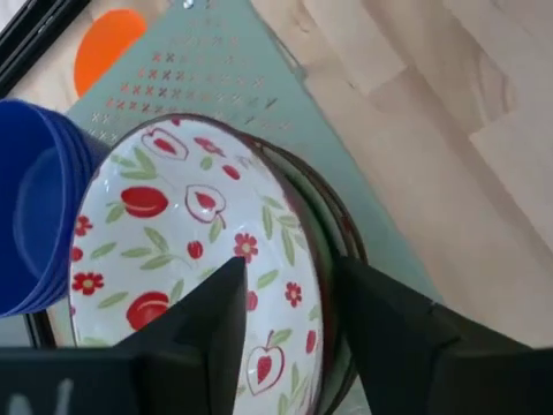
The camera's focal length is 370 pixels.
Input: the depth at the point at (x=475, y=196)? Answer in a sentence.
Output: Relative to the camera, the point at (x=475, y=196) sits at a depth of 29.3cm.
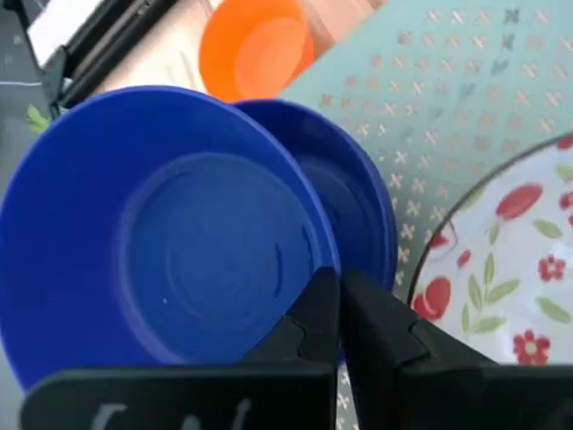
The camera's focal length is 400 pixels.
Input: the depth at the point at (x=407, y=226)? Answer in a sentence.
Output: Relative to the camera, the point at (x=407, y=226) sits at a depth of 18.3cm.
